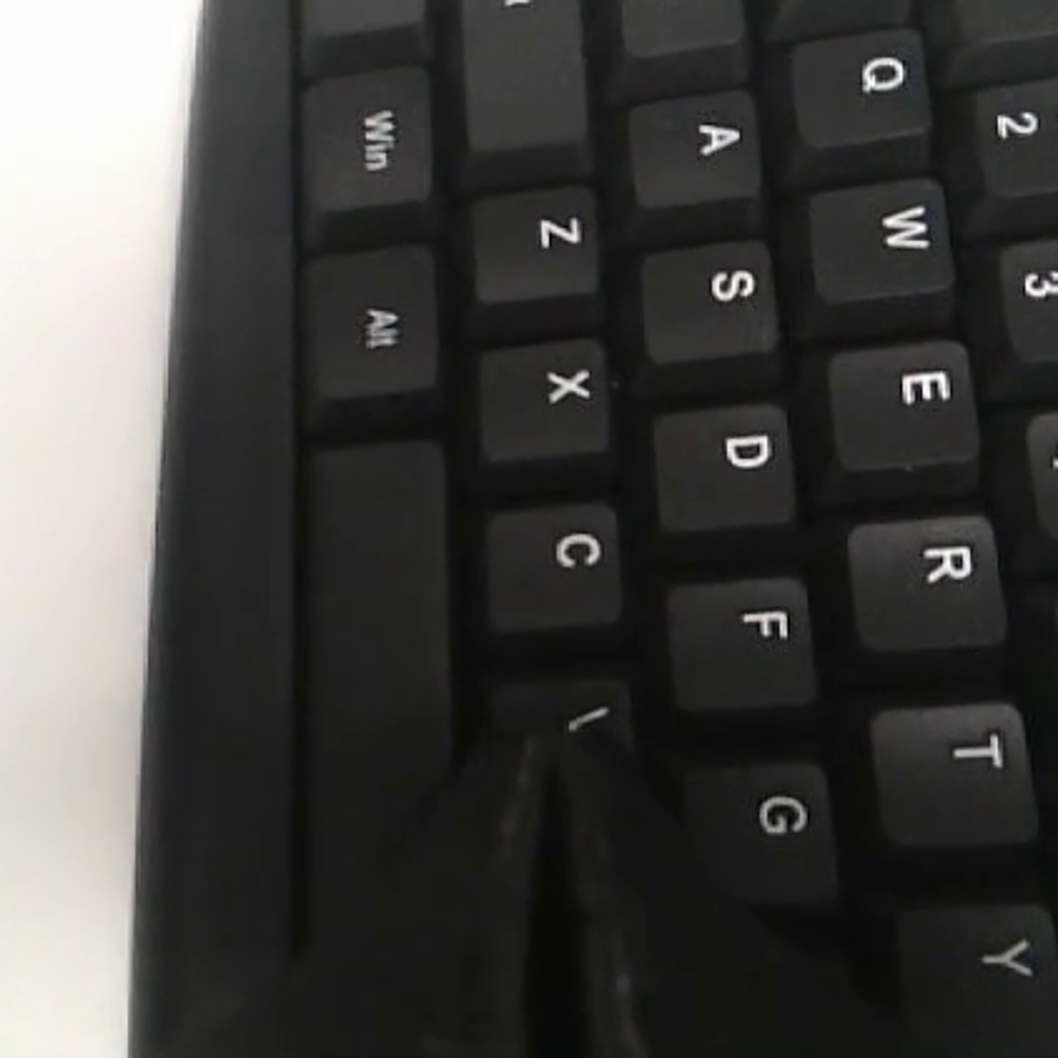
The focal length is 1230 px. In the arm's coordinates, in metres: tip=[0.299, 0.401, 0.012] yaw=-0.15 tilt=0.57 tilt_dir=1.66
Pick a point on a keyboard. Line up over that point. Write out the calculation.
Keyboard: pixel (801, 392)
Going straight down, the gripper lands at: (556, 886)
Error right in the picture: about 0.026 m
Error up in the picture: about 0.053 m
Picture right, in the arm's axes = (cos(yaw), sin(yaw)) = (cos(-0.15), sin(-0.15)) = (0.989, -0.149)
Picture up, in the arm's axes = (-sin(yaw), cos(yaw)) = (0.149, 0.989)
Move = error right * picture right + error up * picture up = 0.026 * (0.989, -0.149) + 0.053 * (0.149, 0.989) = (0.034, 0.049) m
New position = tip + move = (0.299, 0.401) + (0.034, 0.049) = (0.333, 0.450) m
Length of the move = sqrt(0.034^2 + 0.049^2) = 0.060 m
Lined up already (within 0.02 m)? 0.060 >= 0.02, so no
